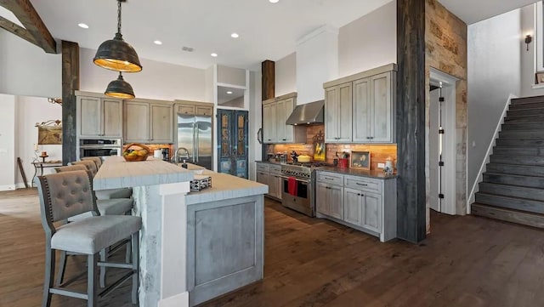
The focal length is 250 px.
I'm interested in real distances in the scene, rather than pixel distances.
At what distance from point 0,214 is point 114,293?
15.2 ft

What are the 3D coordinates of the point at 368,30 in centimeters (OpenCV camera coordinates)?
(174, -223, 452)

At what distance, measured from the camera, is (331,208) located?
4.40 meters

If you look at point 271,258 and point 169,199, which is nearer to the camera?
point 169,199

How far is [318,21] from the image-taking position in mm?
4836

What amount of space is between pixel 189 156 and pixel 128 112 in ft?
6.03

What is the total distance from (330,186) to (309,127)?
6.63ft

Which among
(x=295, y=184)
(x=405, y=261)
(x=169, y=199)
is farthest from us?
(x=295, y=184)

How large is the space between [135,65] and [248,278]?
9.47 ft

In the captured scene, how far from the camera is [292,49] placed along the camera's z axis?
20.6ft

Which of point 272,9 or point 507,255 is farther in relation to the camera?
point 272,9

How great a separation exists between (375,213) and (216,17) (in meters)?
4.36

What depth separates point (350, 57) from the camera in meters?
4.88

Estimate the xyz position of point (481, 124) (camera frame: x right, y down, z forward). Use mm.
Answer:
(4638, -640, 5547)

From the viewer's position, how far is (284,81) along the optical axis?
6797 millimetres

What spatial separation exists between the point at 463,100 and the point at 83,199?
610cm

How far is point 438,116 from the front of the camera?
500 centimetres

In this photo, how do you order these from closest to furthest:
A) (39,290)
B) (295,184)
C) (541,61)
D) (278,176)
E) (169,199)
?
(169,199) < (39,290) < (295,184) < (278,176) < (541,61)

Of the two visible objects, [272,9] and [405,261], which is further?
[272,9]

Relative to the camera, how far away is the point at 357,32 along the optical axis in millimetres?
4734

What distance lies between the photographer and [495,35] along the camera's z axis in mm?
5926

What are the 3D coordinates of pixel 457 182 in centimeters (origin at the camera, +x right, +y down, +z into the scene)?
(352, 55, 475)

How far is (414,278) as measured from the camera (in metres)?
2.62
